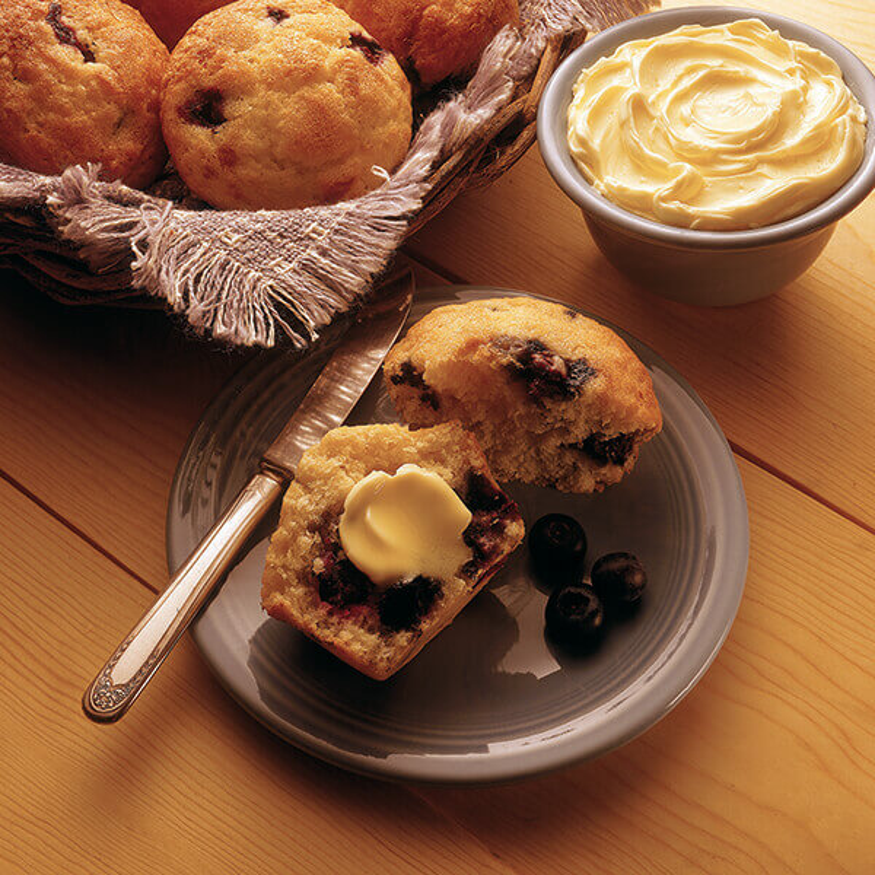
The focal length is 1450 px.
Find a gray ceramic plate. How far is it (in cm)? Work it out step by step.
Pixel: (500, 629)
Endpoints: (203, 611), (737, 598)
Apparent size = √((737 - 203)² + (611 - 598)²) = 534 px
Real size ≈ 14.6 cm
Distance from the camera = focal length · real size / apparent size = 1450 · 14.6 / 534 = 39.6 cm
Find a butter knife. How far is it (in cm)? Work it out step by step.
Pixel: (253, 502)
Endpoints: (95, 716), (410, 274)
Apparent size = √((410 - 95)² + (716 - 274)²) = 543 px
Real size ≈ 15.5 cm
Distance from the camera = focal length · real size / apparent size = 1450 · 15.5 / 543 = 41.4 cm
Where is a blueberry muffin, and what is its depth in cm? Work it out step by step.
Pixel: (530, 388)
Endpoints: (398, 344), (655, 432)
Apparent size = √((655 - 398)² + (432 - 344)²) = 272 px
Real size ≈ 7.7 cm
Distance from the camera = focal length · real size / apparent size = 1450 · 7.7 / 272 = 41.0 cm
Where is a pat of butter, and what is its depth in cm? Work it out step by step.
Pixel: (404, 527)
Endpoints: (340, 518), (461, 534)
Apparent size = √((461 - 340)² + (534 - 518)²) = 122 px
Real size ≈ 3.3 cm
Distance from the camera = focal length · real size / apparent size = 1450 · 3.3 / 122 = 39.2 cm
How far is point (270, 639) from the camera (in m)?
0.40
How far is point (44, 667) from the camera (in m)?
0.41
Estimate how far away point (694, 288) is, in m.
0.45
